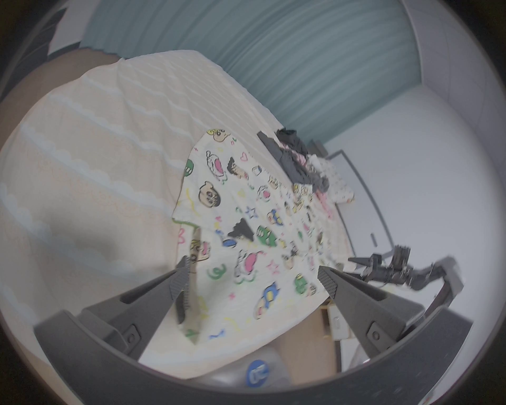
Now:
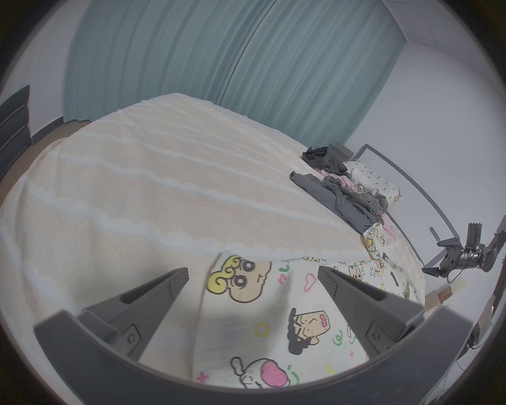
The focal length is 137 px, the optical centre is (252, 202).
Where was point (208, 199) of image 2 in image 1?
[210, 117]
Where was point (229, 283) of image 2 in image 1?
[214, 134]
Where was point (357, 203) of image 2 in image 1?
[299, 168]
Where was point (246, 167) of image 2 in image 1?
[232, 116]
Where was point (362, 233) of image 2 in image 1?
[294, 183]
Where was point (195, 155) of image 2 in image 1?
[207, 99]
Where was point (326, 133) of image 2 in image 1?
[311, 128]
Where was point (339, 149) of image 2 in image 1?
[317, 146]
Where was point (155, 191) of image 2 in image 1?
[190, 104]
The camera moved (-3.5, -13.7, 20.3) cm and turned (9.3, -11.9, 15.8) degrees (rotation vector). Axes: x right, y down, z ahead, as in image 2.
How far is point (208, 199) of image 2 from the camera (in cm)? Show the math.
Same point in image 1: (210, 117)
Lens distortion: too large to triangulate
Depth ~ 16.4 cm
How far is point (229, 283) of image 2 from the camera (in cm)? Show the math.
Same point in image 1: (214, 134)
Lens distortion: too large to triangulate
Depth ~ 9.0 cm
